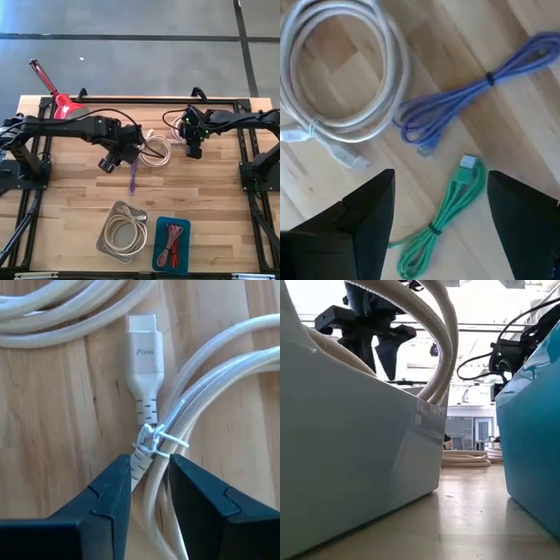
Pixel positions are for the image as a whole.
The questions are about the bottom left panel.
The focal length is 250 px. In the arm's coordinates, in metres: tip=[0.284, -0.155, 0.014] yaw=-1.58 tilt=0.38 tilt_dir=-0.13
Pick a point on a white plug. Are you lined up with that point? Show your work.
White plug: pixel (143, 354)
Going straight down, the gripper lands at: (150, 460)
Offset right in the image: about -0.002 m
Offset up in the image: about 0.052 m
Image right, in the arm's axes = (cos(yaw), sin(yaw)) = (cos(-1.58), sin(-1.58)) = (-0.009, -1.000)
Image up, in the arm's axes = (-sin(yaw), cos(yaw)) = (1.000, -0.009)
Move = offset right * image right + offset up * image up = -0.002 * (-0.009, -1.000) + 0.052 * (1.000, -0.009) = (0.052, 0.002) m
New position = tip + move = (0.284, -0.155) + (0.052, 0.002) = (0.336, -0.153) m
Distance to move = sqrt(0.052^2 + 0.002^2) = 0.052 m
Lined up (within 0.02 m)? 0.052 >= 0.02, so no
